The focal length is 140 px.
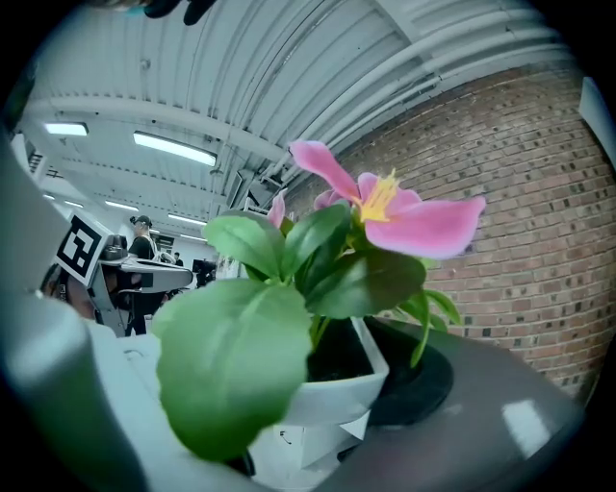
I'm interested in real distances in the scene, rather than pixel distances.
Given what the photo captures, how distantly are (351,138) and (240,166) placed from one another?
5.716 feet

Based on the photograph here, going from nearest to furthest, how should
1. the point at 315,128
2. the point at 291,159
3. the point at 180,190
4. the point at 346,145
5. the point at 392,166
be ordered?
the point at 392,166 < the point at 315,128 < the point at 346,145 < the point at 291,159 < the point at 180,190

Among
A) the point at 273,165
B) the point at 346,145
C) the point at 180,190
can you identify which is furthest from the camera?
the point at 180,190

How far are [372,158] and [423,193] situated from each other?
0.566m

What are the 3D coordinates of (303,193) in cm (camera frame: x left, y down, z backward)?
(6.7, -66.6, -182.8)

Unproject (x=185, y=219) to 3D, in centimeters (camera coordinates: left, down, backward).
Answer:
(316.5, -64.9, -305.0)

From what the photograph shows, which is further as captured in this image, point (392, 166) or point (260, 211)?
point (260, 211)

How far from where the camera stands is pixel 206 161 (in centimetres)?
144.3

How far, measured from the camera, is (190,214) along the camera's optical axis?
3.313 meters

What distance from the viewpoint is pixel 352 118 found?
3.258 ft

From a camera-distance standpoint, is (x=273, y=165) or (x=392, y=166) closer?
(x=392, y=166)

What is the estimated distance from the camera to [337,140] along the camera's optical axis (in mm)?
1213

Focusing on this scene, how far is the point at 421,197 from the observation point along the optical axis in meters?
0.743

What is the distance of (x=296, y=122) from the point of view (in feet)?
4.571

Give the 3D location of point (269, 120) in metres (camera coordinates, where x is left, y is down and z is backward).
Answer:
(0.461, -1.444, -1.355)

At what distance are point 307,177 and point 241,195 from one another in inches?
51.75

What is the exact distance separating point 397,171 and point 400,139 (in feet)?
0.990

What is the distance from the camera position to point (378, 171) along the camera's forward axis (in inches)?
39.89

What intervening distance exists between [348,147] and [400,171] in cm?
71.7

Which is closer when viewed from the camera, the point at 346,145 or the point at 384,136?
the point at 384,136

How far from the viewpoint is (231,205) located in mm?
2675

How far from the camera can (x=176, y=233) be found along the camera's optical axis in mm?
3038

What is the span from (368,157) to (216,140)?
1919mm
